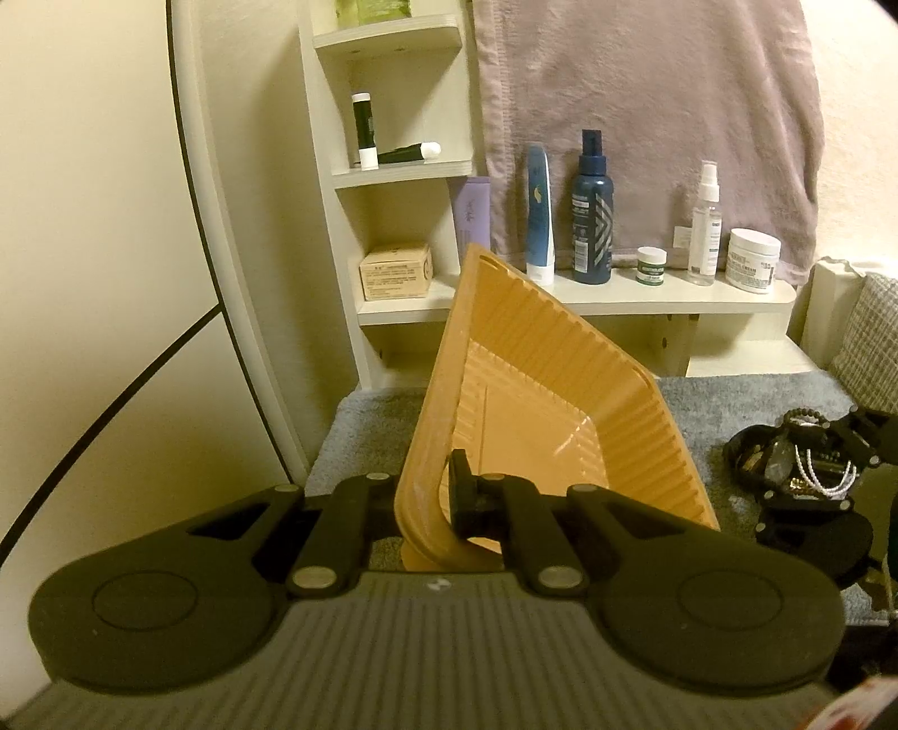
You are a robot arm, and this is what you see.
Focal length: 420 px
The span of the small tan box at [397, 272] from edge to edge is 7.0 centimeters.
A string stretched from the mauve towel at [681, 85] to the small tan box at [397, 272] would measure 36.2 centimeters.
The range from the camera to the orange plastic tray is 34.3 centimeters.
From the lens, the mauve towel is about 30.8 centimeters away.
